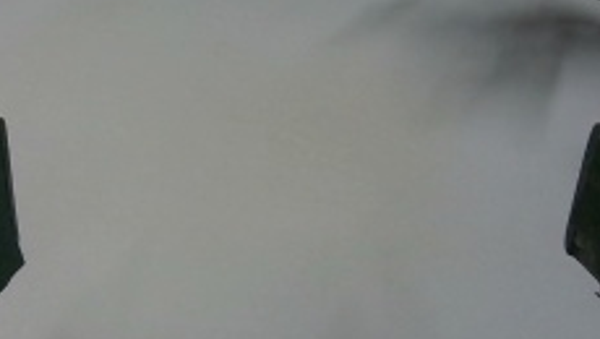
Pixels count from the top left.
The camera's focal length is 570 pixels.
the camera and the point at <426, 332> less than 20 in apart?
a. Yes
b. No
a
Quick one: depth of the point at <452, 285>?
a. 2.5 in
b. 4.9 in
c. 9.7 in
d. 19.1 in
c
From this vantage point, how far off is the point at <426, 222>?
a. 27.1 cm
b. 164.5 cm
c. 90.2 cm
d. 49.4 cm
a
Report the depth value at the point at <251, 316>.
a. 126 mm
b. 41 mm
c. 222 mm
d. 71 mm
c
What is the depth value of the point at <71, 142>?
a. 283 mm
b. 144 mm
a
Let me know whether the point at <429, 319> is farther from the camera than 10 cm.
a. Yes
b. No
a
